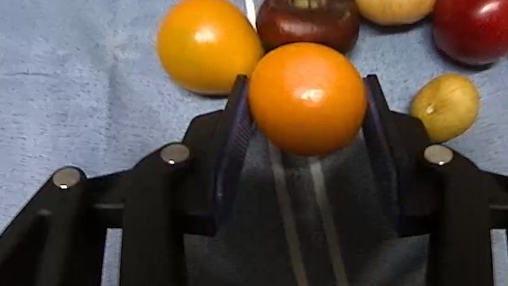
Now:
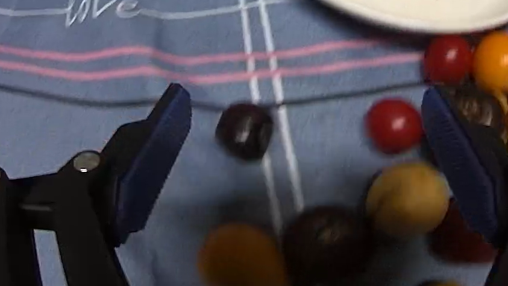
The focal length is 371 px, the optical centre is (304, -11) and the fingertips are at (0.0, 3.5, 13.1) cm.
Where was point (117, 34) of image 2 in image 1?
out of view
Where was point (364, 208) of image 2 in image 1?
out of view
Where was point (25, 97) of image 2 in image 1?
out of view
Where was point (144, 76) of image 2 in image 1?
out of view
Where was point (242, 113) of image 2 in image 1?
out of view
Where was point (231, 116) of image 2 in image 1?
out of view
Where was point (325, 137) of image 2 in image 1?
out of view
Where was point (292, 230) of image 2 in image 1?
[265, 6]
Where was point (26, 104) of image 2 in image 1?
out of view
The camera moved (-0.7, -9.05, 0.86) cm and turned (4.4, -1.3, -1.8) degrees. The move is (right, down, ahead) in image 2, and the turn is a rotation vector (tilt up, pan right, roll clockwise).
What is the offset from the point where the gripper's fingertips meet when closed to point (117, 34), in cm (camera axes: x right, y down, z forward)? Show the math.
Same point in image 1: out of view, so can't triangulate
Depth ≈ 21.5 cm
Right of the camera ≈ -12.0 cm
Down from the camera ≈ 2.9 cm
From the fingertips = (right, down, depth) − fingertips = (-12.0, 2.9, 21.5) − (0.0, 3.5, 13.1) = (-12.0, -0.6, 8.4) cm
Between the fingers? no
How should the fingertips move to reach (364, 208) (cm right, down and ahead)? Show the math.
Same point in image 1: out of view, so can't triangulate
Depth ≈ 16.3 cm
Right of the camera ≈ 3.0 cm
Down from the camera ≈ 11.1 cm
From the fingertips = (right, down, depth) − fingertips = (3.0, 11.1, 16.3) − (0.0, 3.5, 13.1) = (3.0, 7.6, 3.2) cm
Between the fingers? no
